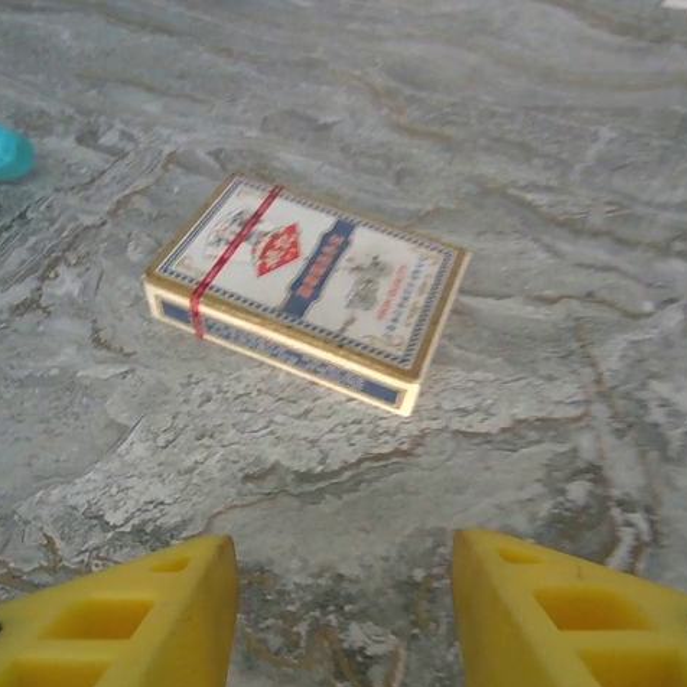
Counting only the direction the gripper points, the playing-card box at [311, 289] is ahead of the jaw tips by 4 inches.
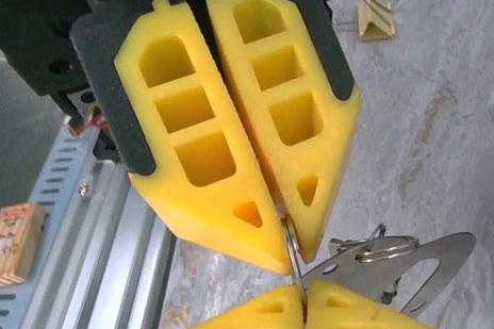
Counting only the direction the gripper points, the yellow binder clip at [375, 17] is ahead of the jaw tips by 14 inches.
